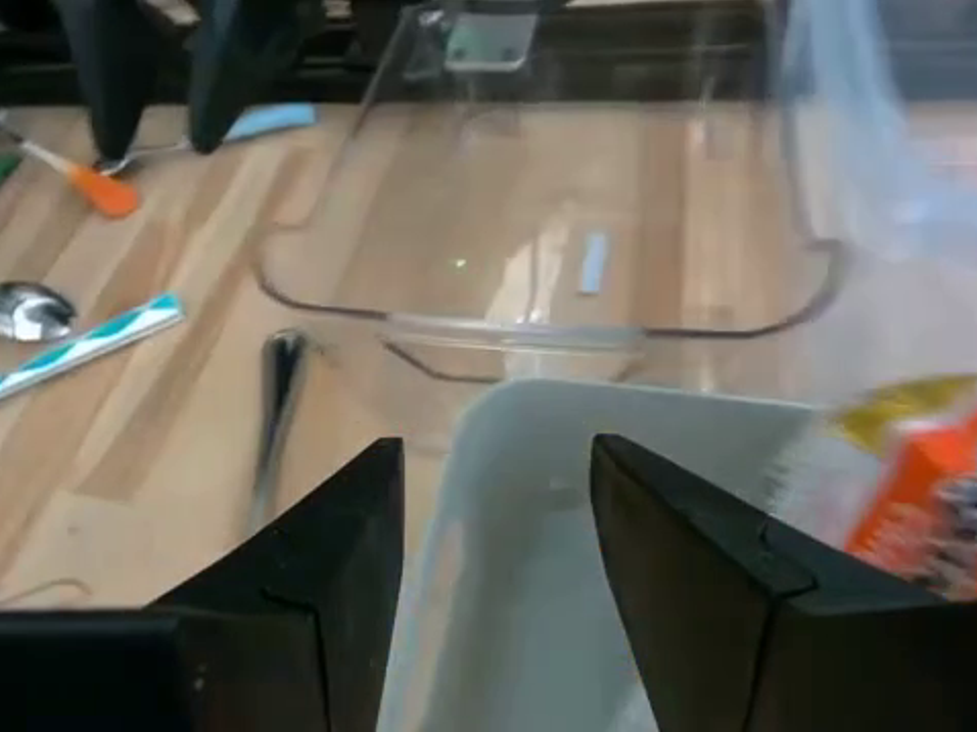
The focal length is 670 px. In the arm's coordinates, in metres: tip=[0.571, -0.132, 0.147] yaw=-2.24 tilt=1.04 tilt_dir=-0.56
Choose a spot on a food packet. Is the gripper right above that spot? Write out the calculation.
Food packet: pixel (939, 477)
Where the gripper would land: (560, 674)
Offset right in the picture ≈ 0.071 m
Offset up in the picture ≈ 0.000 m
Picture right, in the arm's axes = (cos(yaw), sin(yaw)) = (cos(-2.24), sin(-2.24)) = (-0.620, -0.784)
Picture up, in the arm's axes = (-sin(yaw), cos(yaw)) = (0.784, -0.620)
Move = offset right × picture right + offset up × picture up = 0.071 × (-0.620, -0.784) + 0.000 × (0.784, -0.620) = (-0.044, -0.056) m
New position = tip + move = (0.571, -0.132) + (-0.044, -0.056) = (0.527, -0.188) m
Distance to move = √((-0.044)² + (-0.056)²) = 0.071 m
Lined up (within 0.02 m)? 0.071 ≥ 0.02, so no
